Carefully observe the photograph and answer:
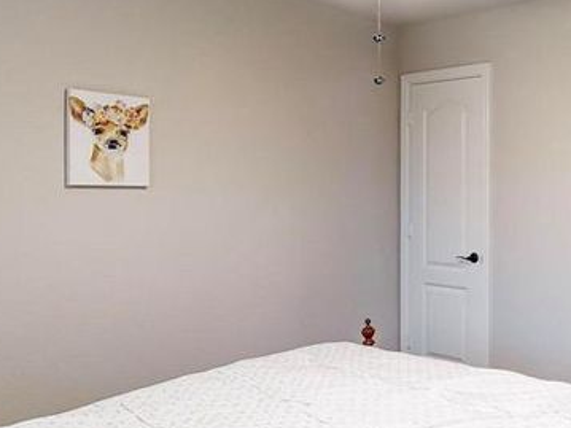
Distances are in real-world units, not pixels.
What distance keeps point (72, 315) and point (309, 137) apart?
151cm

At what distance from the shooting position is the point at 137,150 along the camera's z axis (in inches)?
124

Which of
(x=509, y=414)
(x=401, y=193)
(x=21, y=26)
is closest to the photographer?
(x=509, y=414)

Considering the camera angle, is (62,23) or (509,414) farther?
(62,23)

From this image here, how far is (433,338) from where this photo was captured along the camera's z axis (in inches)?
158

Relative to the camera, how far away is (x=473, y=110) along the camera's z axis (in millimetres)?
3715

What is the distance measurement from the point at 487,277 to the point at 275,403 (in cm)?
211

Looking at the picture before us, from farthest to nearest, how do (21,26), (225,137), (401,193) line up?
1. (401,193)
2. (225,137)
3. (21,26)

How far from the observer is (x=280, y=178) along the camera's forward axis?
361 cm

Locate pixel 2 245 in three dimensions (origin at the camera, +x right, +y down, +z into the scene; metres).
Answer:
(-1.05, 0.12, 2.84)

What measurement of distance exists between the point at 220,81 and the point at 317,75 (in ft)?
2.11

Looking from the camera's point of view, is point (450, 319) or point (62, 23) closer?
point (62, 23)

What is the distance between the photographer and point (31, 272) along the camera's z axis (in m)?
2.91

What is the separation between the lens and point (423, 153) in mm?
4019

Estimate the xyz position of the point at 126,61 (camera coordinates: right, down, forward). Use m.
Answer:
(-0.67, -0.69, 3.11)

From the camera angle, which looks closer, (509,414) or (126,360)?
(509,414)

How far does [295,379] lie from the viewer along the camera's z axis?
84.9 inches

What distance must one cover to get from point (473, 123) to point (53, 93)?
2199 millimetres

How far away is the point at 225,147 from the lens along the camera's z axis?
11.2 ft

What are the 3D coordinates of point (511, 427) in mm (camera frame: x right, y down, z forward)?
(582, 550, 1581)

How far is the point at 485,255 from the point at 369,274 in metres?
0.75

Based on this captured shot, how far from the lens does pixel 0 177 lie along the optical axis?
283 centimetres

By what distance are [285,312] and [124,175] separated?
1128 mm
